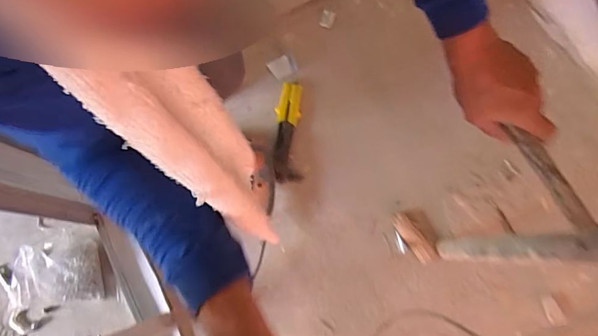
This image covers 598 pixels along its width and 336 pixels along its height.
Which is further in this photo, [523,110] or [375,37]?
[375,37]

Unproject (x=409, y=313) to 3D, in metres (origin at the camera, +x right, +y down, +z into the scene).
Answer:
(0.238, 0.316, 0.863)

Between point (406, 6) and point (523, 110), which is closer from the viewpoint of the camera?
point (523, 110)

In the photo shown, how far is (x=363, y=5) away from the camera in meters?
1.00

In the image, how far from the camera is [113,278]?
0.89m

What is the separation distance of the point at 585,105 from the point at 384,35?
52.9 centimetres

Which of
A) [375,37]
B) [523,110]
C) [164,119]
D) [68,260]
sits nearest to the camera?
[164,119]

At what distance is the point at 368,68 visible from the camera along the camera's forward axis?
100.1 cm

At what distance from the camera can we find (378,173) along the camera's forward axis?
0.96 metres

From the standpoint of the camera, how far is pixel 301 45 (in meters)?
1.01

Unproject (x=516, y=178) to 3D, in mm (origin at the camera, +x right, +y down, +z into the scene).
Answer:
(515, 25, 946)

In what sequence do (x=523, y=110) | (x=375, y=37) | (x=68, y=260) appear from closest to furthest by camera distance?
(x=523, y=110) → (x=68, y=260) → (x=375, y=37)

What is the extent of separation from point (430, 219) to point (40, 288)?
0.86 meters

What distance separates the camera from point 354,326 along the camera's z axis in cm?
86.0

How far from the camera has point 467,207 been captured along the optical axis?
93.1 centimetres

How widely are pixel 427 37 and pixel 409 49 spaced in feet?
0.18

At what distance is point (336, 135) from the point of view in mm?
968

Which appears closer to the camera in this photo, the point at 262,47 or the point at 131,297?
the point at 131,297

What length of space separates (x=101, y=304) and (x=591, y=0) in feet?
4.17

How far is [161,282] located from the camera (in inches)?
34.62

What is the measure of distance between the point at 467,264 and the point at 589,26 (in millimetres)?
606

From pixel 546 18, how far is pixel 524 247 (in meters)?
0.76

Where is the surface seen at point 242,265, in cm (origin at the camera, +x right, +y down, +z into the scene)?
(-5.1, 8.8, 35.9)
